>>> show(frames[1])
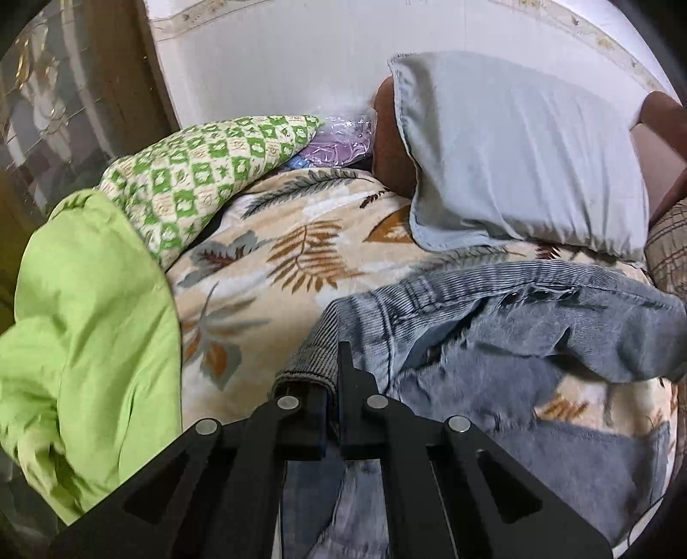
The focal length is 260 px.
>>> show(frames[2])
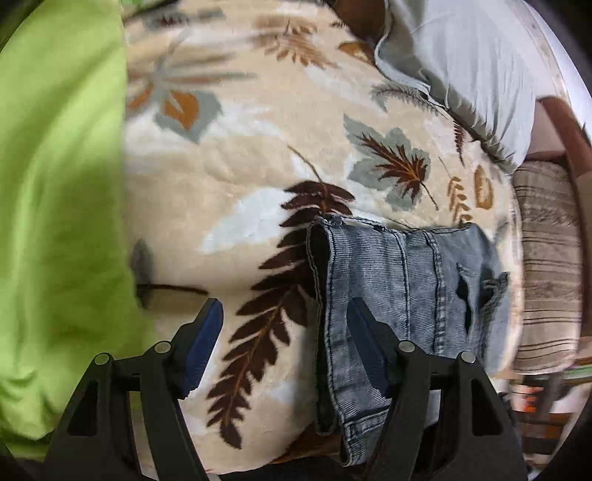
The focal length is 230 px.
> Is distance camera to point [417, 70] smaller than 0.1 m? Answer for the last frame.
no
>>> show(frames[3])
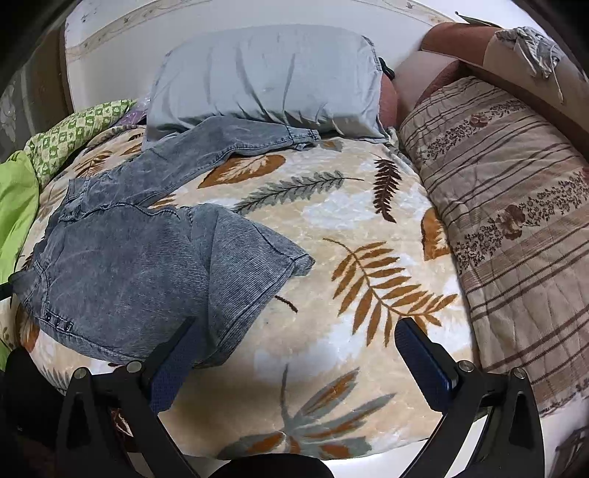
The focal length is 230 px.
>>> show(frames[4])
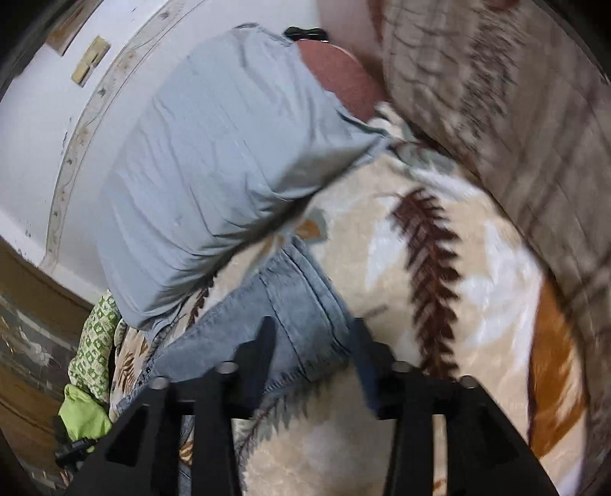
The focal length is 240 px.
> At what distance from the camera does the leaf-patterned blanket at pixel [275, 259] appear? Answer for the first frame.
Estimated at 0.370 m.
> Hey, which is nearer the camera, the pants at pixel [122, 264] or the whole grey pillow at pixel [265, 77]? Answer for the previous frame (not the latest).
I'd say the pants.
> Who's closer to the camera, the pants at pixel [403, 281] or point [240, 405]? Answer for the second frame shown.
Point [240, 405], it seems.
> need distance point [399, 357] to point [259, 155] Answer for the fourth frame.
Looks like 0.255 m.
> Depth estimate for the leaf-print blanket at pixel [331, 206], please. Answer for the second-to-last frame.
About 0.341 m from the camera.
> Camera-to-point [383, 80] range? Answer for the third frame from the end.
That's 0.273 m.
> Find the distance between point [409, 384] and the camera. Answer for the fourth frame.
Maybe 0.066 m.
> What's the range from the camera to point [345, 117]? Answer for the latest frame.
Looks like 0.259 m.
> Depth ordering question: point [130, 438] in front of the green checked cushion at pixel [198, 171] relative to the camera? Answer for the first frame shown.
yes
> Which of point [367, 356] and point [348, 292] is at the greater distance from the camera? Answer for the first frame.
Point [348, 292] is farther.
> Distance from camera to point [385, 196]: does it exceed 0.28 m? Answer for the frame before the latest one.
yes
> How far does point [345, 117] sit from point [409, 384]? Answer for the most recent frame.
They're about 0.297 m apart.
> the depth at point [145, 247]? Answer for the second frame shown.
Estimated at 0.124 m.
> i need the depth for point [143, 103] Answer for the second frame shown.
Looks like 0.140 m.
